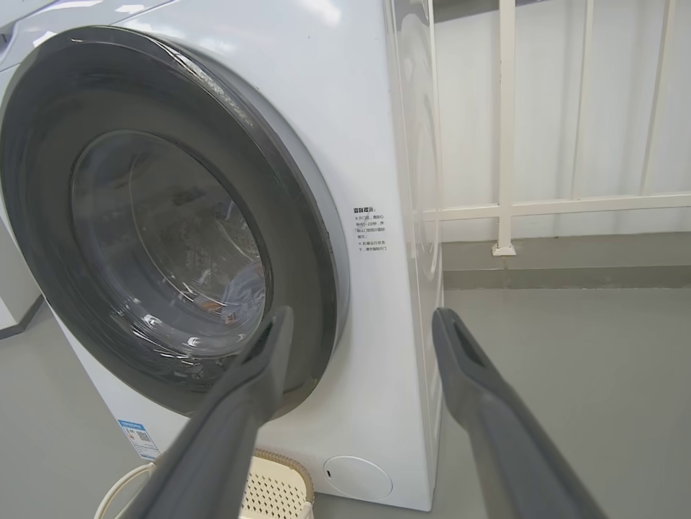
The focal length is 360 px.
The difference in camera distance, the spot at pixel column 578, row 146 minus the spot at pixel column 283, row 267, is 58.3 centimetres.
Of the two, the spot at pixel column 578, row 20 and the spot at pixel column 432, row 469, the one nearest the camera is the spot at pixel column 432, row 469.
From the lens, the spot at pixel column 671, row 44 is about 78.0 centimetres away.
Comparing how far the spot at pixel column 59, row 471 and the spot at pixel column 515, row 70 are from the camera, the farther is the spot at pixel column 515, row 70.
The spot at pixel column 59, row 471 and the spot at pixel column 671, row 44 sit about 166.4 centimetres from each other.
